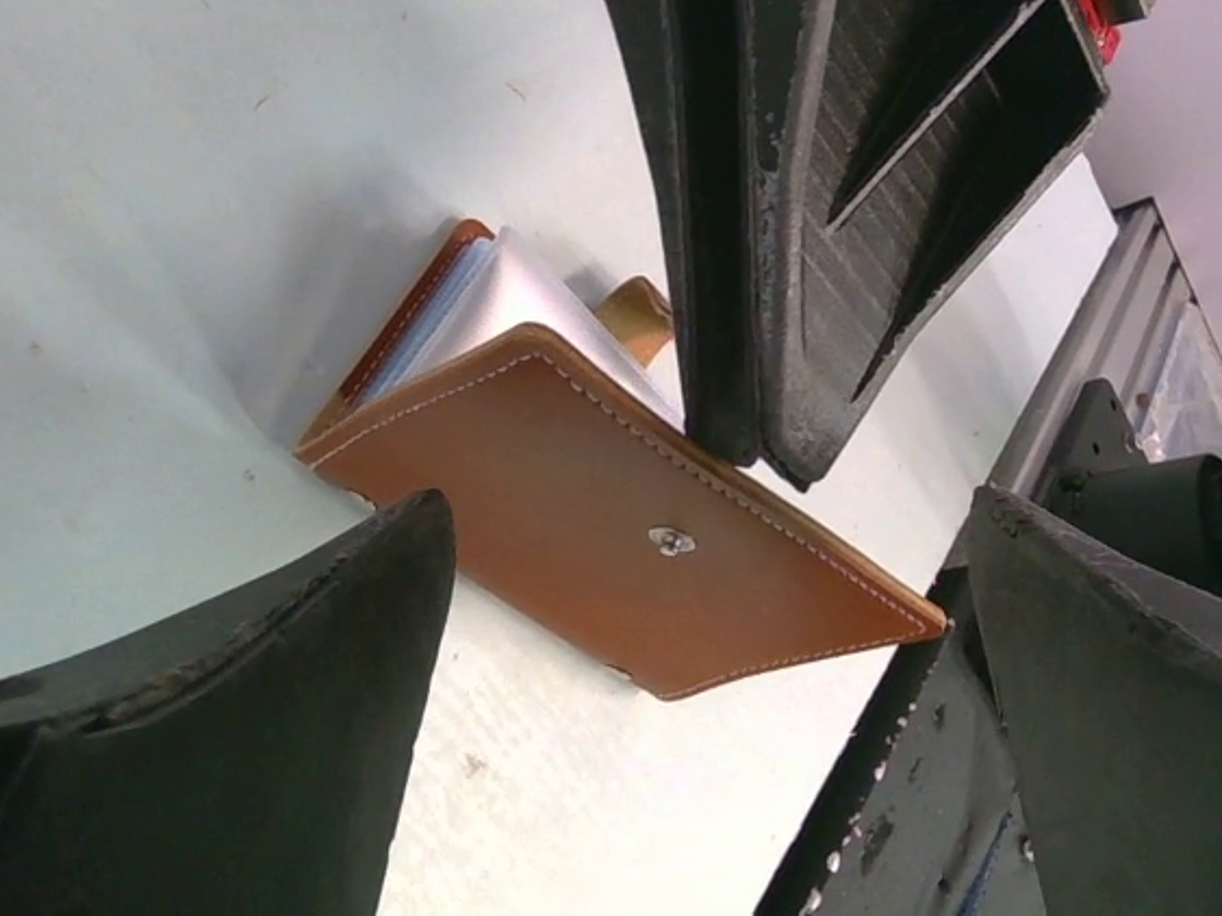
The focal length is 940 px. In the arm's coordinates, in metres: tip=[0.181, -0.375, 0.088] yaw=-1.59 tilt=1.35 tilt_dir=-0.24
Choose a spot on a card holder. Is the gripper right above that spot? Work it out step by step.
Card holder: at (634, 545)
Going straight down, the gripper lands at: (615, 534)
Offset right in the image: about 0.007 m
Offset up in the image: about 0.000 m
Image right, in the arm's axes = (cos(yaw), sin(yaw)) = (cos(-1.59), sin(-1.59)) = (-0.019, -1.000)
Image up, in the arm's axes = (-sin(yaw), cos(yaw)) = (1.000, -0.019)
Move = offset right * image right + offset up * image up = 0.007 * (-0.019, -1.000) + 0.000 * (1.000, -0.019) = (0.000, -0.007) m
New position = tip + move = (0.181, -0.375) + (0.000, -0.007) = (0.181, -0.382) m
Length of the move = sqrt(0.000^2 + (-0.007)^2) = 0.007 m
Lined up (within 0.02 m)? 0.007 < 0.02, so yes
